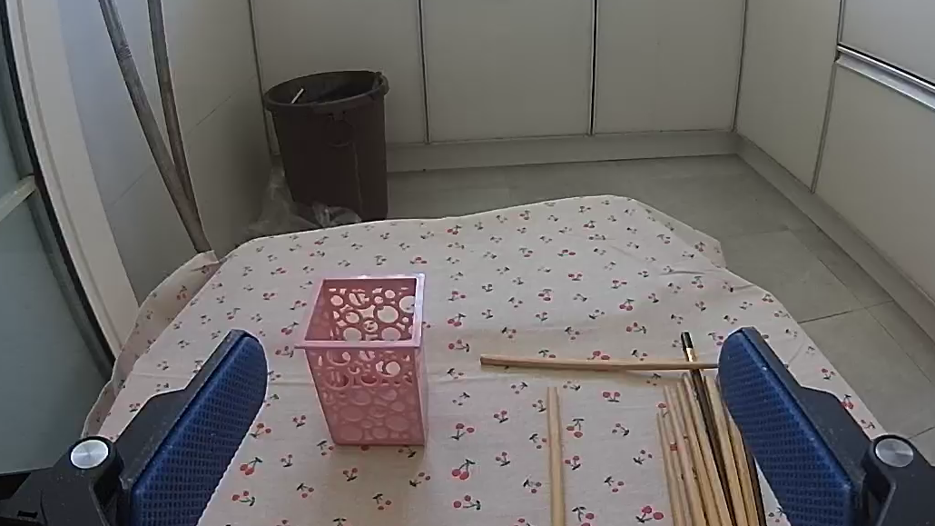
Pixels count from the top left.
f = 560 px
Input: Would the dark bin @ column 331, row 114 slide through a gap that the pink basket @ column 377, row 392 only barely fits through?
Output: no
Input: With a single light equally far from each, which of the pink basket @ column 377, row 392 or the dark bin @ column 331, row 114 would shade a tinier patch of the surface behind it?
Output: the pink basket
